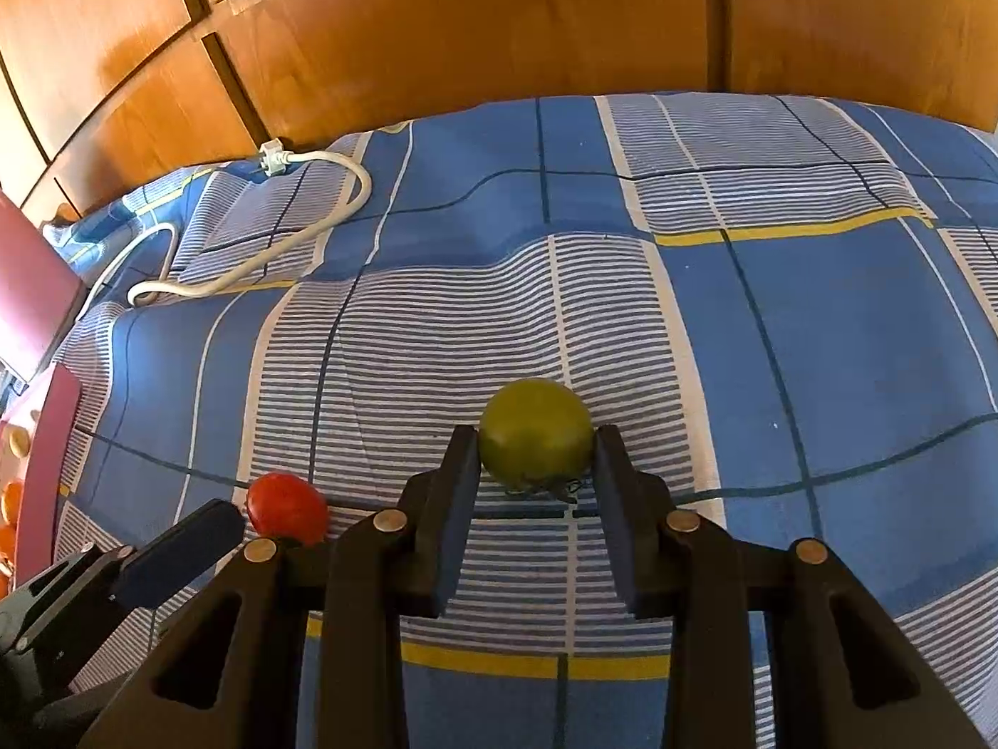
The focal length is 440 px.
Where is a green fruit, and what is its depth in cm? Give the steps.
Pixel: (534, 428)
Opposite edges: (479, 435), (593, 435)
Size in the image = 593 − 479 = 114 px
Real size ≈ 3.0 cm
Distance = focal length × real size ÷ size in the image = 440 × 3.0 ÷ 114 = 11.6 cm
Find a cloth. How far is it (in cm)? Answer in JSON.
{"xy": [827, 316], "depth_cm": 13.7}
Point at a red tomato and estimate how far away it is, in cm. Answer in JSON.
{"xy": [285, 506], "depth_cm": 10.7}
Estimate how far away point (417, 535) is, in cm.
7.3
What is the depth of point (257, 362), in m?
0.165
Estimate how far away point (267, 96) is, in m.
0.277
